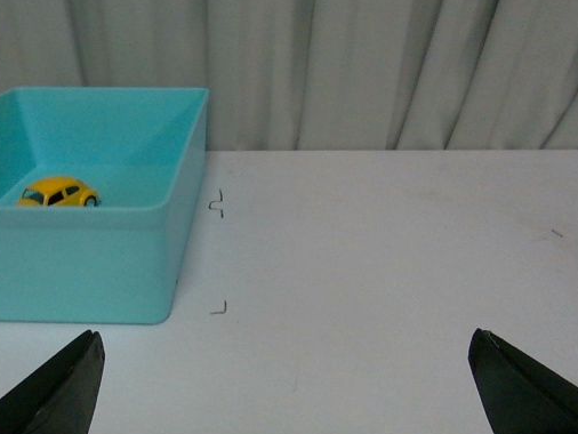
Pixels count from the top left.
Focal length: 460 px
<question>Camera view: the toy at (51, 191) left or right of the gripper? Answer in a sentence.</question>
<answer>To line up with the toy at (51, 191), the gripper must shift left.</answer>
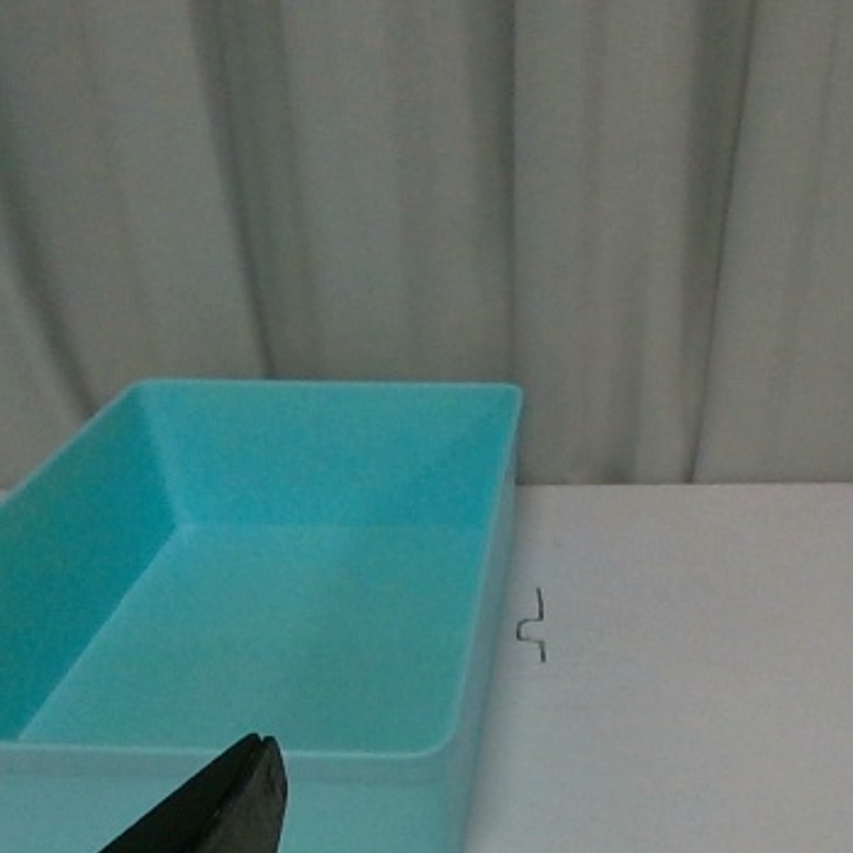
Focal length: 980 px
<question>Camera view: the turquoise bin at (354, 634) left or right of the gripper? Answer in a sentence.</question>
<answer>To line up with the turquoise bin at (354, 634), the gripper must shift left.</answer>
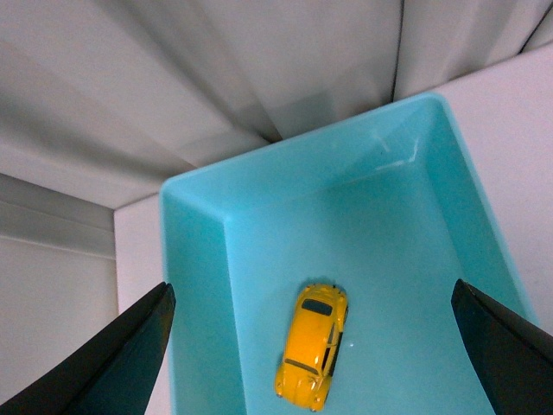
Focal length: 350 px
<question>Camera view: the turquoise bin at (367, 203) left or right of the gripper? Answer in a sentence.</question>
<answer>To line up with the turquoise bin at (367, 203), the gripper must shift right.</answer>
